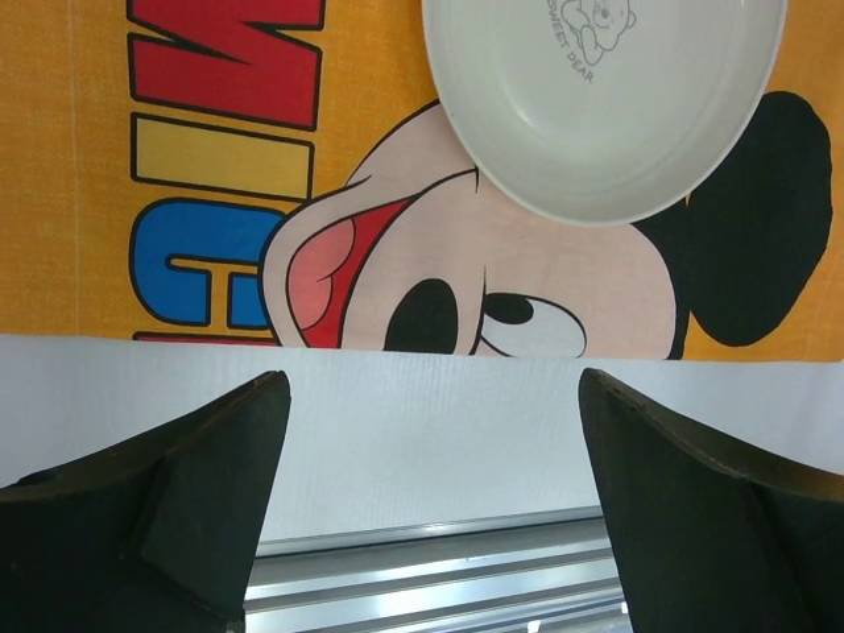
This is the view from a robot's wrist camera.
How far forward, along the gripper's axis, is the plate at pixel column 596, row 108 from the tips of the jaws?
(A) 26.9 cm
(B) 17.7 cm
(B) 17.7 cm

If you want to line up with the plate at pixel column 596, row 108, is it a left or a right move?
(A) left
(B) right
(B) right

